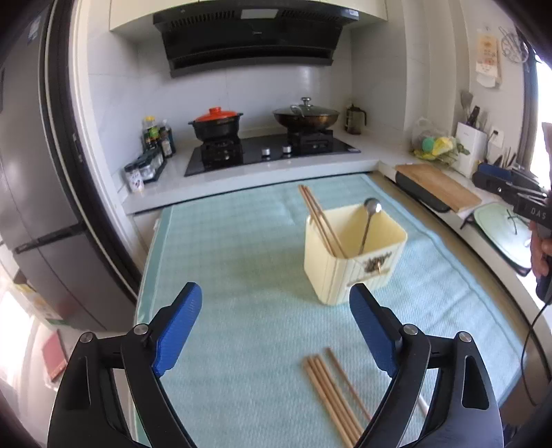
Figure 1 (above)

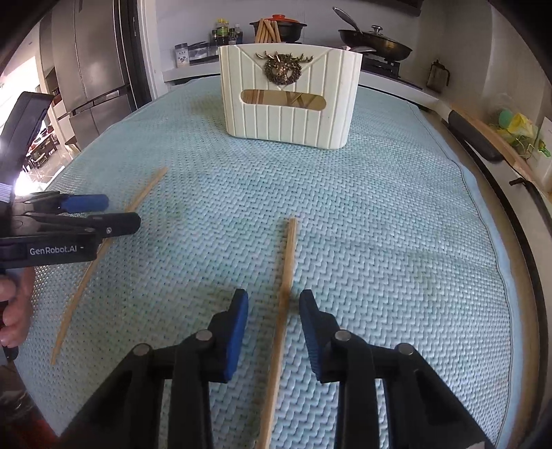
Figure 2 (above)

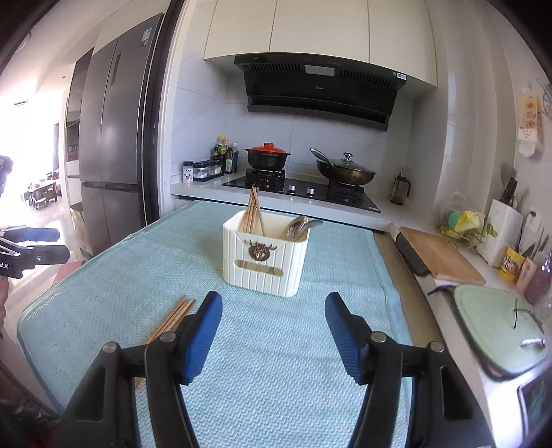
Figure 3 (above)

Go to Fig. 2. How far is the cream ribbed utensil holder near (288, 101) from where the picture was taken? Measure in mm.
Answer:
Roughly 194 mm.
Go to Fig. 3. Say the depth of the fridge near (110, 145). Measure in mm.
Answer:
Roughly 878 mm.
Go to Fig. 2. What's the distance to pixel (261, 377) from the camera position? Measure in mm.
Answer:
Roughly 99 mm.
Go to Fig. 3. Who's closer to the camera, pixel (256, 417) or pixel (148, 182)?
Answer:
Pixel (256, 417).
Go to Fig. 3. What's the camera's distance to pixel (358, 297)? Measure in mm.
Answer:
Roughly 422 mm.
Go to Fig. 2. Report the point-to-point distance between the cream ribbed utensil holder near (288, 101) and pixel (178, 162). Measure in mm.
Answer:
Roughly 144 mm.
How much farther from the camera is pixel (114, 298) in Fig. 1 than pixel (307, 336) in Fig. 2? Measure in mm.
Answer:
693 mm.
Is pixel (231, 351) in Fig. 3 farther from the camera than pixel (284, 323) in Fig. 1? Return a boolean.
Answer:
False
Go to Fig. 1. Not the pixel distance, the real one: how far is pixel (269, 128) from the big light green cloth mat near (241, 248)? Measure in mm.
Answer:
Roughly 904 mm.
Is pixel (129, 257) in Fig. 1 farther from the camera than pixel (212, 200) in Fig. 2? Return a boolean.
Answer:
True
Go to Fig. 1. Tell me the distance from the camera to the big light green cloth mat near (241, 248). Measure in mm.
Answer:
Roughly 502 mm.
